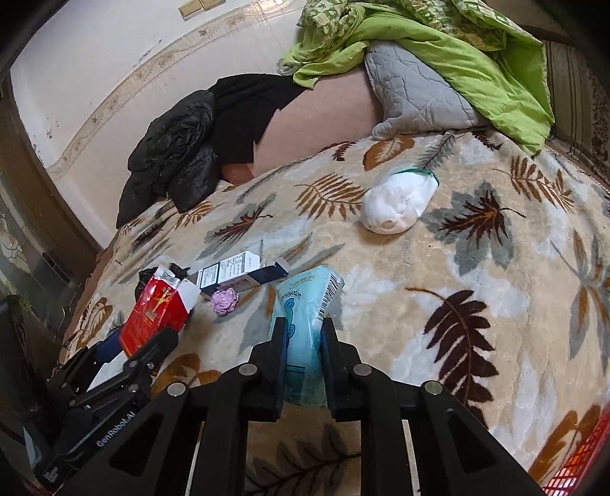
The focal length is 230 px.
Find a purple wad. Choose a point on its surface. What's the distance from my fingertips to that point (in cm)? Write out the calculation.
Where the fingertips would meet: at (302, 328), depth ≈ 12.9 cm
Purple wad: at (225, 301), depth ≈ 25.2 cm
Ahead = object depth - fingertip depth = 25.2 - 12.9 = 12.3 cm
Right of the fingertips ≈ -8.6 cm
Down from the fingertips ≈ 0.6 cm
Distance = sqrt(ahead^2 + right^2 + down^2) = sqrt(12.3^2 + (-8.6)^2 + 0.6^2) = 15.0 cm
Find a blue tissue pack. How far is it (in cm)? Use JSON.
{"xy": [305, 316], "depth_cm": 11.1}
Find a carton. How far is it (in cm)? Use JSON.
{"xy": [239, 273], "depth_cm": 24.9}
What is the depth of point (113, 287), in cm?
42.6
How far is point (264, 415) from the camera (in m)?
0.062
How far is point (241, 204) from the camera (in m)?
0.459
